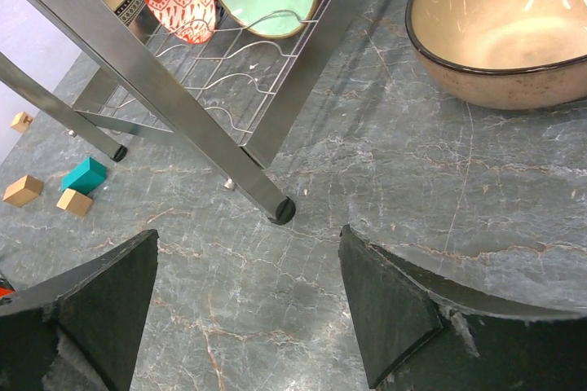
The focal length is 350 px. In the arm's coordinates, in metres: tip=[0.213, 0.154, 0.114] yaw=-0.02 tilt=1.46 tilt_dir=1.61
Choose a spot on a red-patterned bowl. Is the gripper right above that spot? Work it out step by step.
Red-patterned bowl: pixel (187, 16)
Going straight down, the gripper lands at: (331, 298)
Gap right in the picture ≈ -0.113 m
Gap up in the picture ≈ 0.334 m
Picture right, in the arm's axes = (cos(yaw), sin(yaw)) = (cos(-0.02), sin(-0.02)) = (1.000, -0.020)
Picture up, in the arm's axes = (-sin(yaw), cos(yaw)) = (0.020, 1.000)
Move = gap right · picture right + gap up · picture up = -0.113 · (1.000, -0.020) + 0.334 · (0.020, 1.000) = (-0.106, 0.336) m
Target = tip + move = (0.213, 0.154) + (-0.106, 0.336) = (0.107, 0.490) m
Distance to move = √((-0.106)² + 0.336²) = 0.352 m
Lined up (within 0.02 m)? 0.352 ≥ 0.02, so no
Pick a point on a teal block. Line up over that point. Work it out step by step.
Teal block: pixel (86, 177)
Going straight down, the gripper lands at: (331, 298)
Gap right in the picture ≈ -0.278 m
Gap up in the picture ≈ 0.181 m
Picture right, in the arm's axes = (cos(yaw), sin(yaw)) = (cos(-0.02), sin(-0.02)) = (1.000, -0.020)
Picture up, in the arm's axes = (-sin(yaw), cos(yaw)) = (0.020, 1.000)
Move = gap right · picture right + gap up · picture up = -0.278 · (1.000, -0.020) + 0.181 · (0.020, 1.000) = (-0.274, 0.187) m
Target = tip + move = (0.213, 0.154) + (-0.274, 0.187) = (-0.061, 0.341) m
Distance to move = √((-0.274)² + 0.187²) = 0.332 m
Lined up before moving (within 0.02 m)? 0.332 ≥ 0.02, so no
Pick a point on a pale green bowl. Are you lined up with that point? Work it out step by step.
Pale green bowl: pixel (280, 24)
Going straight down, the gripper lands at: (331, 298)
Gap right in the picture ≈ -0.001 m
Gap up in the picture ≈ 0.240 m
Picture right, in the arm's axes = (cos(yaw), sin(yaw)) = (cos(-0.02), sin(-0.02)) = (1.000, -0.020)
Picture up, in the arm's axes = (-sin(yaw), cos(yaw)) = (0.020, 1.000)
Move = gap right · picture right + gap up · picture up = -0.001 · (1.000, -0.020) + 0.240 · (0.020, 1.000) = (0.004, 0.240) m
Target = tip + move = (0.213, 0.154) + (0.004, 0.240) = (0.217, 0.394) m
Distance to move = √(0.004² + 0.240²) = 0.240 m
Lined up (within 0.02 m)? 0.240 ≥ 0.02, so no
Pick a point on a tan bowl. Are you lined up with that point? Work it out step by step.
Tan bowl: pixel (509, 50)
Going straight down, the gripper lands at: (331, 298)
Gap right in the picture ≈ 0.146 m
Gap up in the picture ≈ 0.140 m
Picture right, in the arm's axes = (cos(yaw), sin(yaw)) = (cos(-0.02), sin(-0.02)) = (1.000, -0.020)
Picture up, in the arm's axes = (-sin(yaw), cos(yaw)) = (0.020, 1.000)
Move = gap right · picture right + gap up · picture up = 0.146 · (1.000, -0.020) + 0.140 · (0.020, 1.000) = (0.149, 0.137) m
Target = tip + move = (0.213, 0.154) + (0.149, 0.137) = (0.362, 0.291) m
Distance to move = √(0.149² + 0.137²) = 0.202 m
Lined up (within 0.02 m)? 0.202 ≥ 0.02, so no
